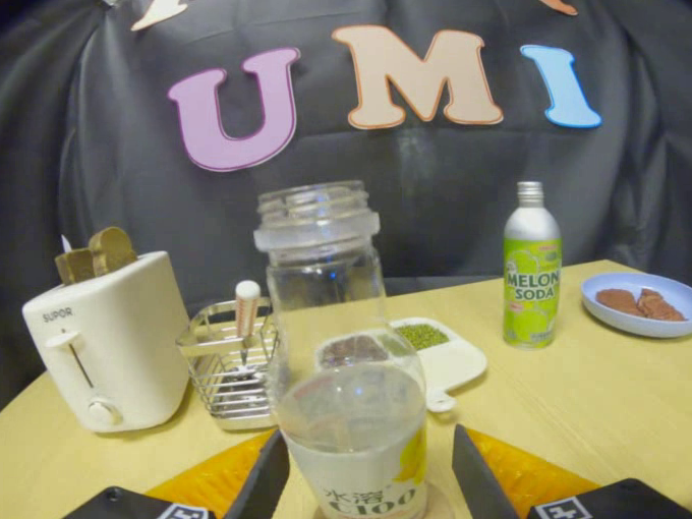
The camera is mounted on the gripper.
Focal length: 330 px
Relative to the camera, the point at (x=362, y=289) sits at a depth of 9.8 centimeters.
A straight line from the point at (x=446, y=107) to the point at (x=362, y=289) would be 65.4 centimeters long.
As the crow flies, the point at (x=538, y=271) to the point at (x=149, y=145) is 75.9 centimeters.
